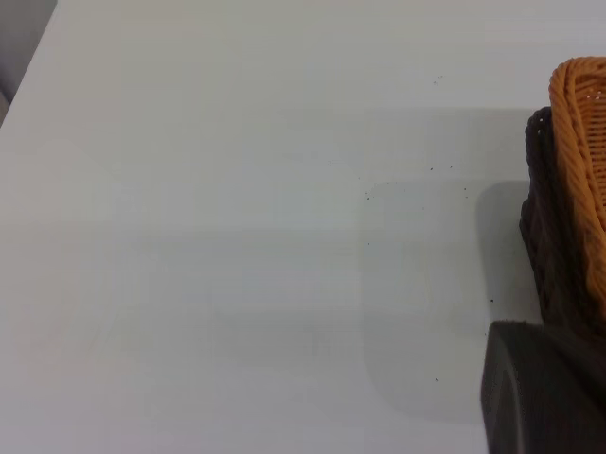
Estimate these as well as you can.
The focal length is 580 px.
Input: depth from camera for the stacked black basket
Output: 36.1 cm
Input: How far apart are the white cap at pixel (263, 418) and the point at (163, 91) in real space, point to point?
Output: No white cap in this image
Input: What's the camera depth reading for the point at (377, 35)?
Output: 62.1 cm
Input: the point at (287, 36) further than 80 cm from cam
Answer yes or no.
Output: No
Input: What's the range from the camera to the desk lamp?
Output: No desk lamp in view
